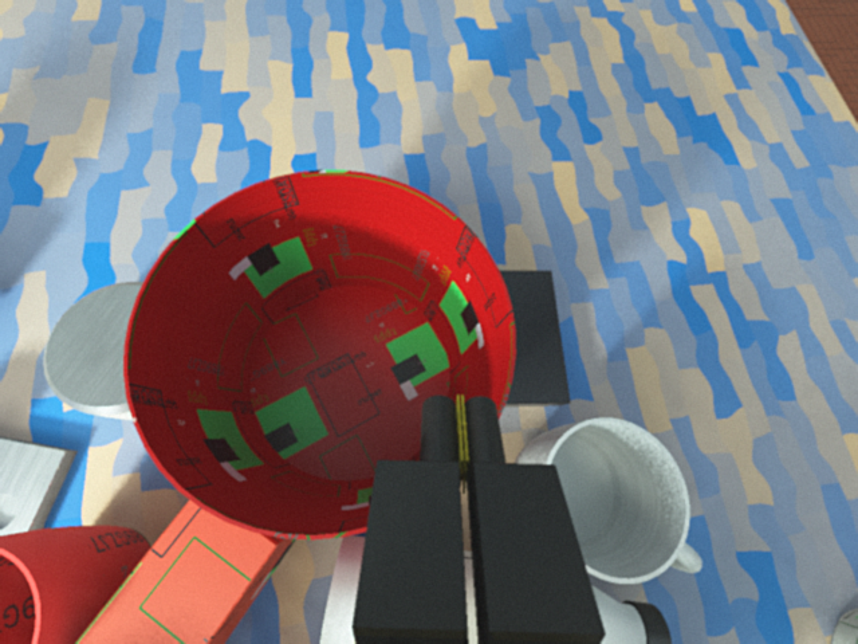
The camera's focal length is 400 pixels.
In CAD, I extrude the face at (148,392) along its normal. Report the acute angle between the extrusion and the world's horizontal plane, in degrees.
3 deg

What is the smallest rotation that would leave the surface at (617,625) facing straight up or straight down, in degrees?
33 deg

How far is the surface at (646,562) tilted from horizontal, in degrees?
90 deg

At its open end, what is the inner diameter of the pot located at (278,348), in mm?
163 mm

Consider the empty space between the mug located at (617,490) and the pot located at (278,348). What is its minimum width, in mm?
43 mm

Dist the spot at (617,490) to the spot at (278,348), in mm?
250 mm

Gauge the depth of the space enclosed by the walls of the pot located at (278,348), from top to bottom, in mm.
112 mm

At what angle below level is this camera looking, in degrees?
71 deg

